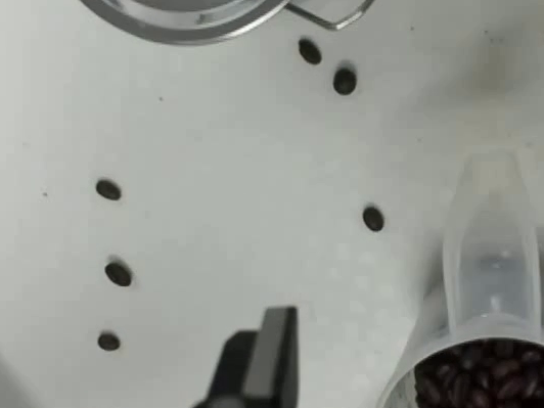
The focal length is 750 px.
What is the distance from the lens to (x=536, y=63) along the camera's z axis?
267 millimetres

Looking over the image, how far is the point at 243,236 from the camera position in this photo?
32.5 cm

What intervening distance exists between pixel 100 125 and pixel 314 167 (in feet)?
0.306

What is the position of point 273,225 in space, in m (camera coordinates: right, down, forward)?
(0.001, 0.009, 0.319)

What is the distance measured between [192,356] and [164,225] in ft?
0.217

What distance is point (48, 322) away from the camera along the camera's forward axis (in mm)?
374

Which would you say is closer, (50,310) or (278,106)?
(278,106)

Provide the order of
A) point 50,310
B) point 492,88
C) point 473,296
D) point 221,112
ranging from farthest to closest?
point 50,310 > point 221,112 > point 492,88 > point 473,296

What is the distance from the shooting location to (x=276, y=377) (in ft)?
0.417

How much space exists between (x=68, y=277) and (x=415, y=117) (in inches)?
7.10

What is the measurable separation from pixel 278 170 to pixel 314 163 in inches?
0.62

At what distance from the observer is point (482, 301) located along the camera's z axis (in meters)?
0.218

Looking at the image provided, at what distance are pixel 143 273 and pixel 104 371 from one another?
62 millimetres

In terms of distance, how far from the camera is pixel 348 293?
0.319 metres

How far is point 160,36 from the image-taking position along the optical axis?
0.779ft

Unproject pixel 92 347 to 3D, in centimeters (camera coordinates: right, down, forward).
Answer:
(-8.6, 7.0, 37.1)

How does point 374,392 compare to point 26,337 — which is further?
point 26,337

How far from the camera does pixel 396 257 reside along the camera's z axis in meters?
0.307

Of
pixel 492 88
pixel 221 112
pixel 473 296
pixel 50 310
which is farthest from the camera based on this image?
pixel 50 310

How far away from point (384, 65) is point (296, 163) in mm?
54

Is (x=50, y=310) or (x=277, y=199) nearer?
(x=277, y=199)

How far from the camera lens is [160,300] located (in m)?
0.350

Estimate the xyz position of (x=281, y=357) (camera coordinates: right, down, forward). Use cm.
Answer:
(0.2, 2.8, 13.4)
